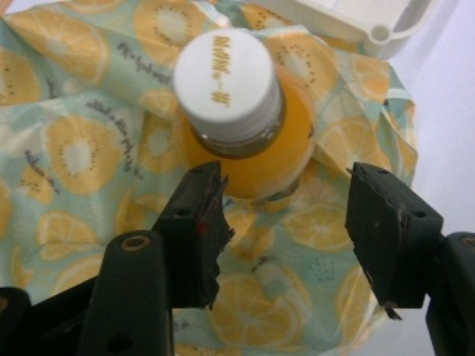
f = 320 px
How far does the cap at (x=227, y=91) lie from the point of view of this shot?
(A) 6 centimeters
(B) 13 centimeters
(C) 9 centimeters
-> (C)
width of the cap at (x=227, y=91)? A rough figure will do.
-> 3 centimeters.
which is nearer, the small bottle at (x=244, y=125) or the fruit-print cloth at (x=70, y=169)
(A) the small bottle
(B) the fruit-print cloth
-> (A)
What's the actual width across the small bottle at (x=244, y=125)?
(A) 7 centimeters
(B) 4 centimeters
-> (B)
